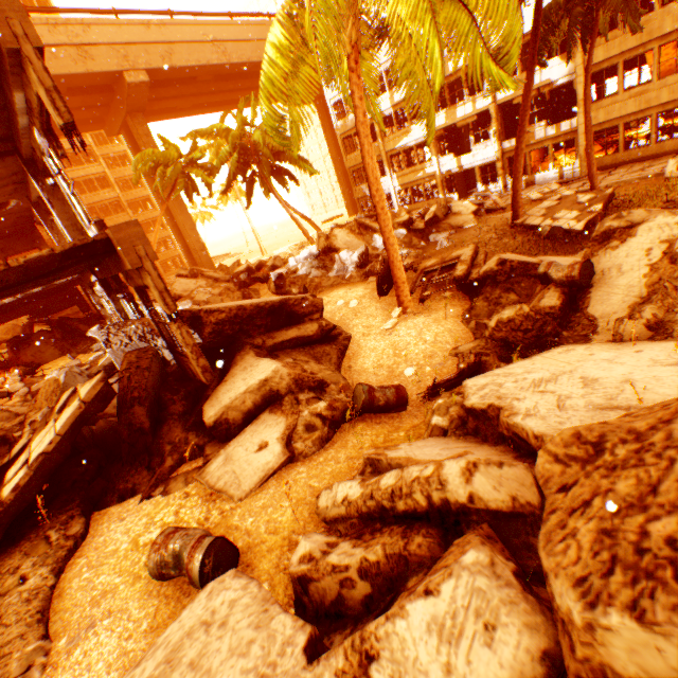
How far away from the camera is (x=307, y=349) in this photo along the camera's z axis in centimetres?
830

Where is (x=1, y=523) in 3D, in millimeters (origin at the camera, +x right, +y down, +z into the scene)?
(-4825, 2643, 4848)

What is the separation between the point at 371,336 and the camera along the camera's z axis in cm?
913

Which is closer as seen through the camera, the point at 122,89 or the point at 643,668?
the point at 643,668

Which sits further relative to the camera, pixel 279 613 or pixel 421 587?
pixel 279 613

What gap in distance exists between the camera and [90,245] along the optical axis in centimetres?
543

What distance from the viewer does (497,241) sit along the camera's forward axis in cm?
1430

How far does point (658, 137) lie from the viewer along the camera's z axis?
20000 millimetres

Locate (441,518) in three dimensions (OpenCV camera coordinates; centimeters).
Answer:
(91, 160, 302)

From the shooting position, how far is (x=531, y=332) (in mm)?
6332

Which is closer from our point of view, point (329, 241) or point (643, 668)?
point (643, 668)

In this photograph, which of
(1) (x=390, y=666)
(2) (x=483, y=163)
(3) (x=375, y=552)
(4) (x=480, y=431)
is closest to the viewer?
(1) (x=390, y=666)

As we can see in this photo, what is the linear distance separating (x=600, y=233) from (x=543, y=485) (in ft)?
23.2

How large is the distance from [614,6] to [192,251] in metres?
32.1

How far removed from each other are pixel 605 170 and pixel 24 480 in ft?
94.9

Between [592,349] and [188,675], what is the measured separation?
19.0ft

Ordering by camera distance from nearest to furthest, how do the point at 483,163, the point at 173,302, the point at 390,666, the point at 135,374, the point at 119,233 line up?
the point at 390,666 → the point at 119,233 → the point at 173,302 → the point at 135,374 → the point at 483,163

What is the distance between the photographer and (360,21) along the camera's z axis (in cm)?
621

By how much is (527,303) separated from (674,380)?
4225 mm

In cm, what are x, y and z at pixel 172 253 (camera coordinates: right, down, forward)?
(-2578, -1318, 5238)

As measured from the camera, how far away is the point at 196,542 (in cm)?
361

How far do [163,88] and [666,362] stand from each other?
126ft

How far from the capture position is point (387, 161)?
30.8 m
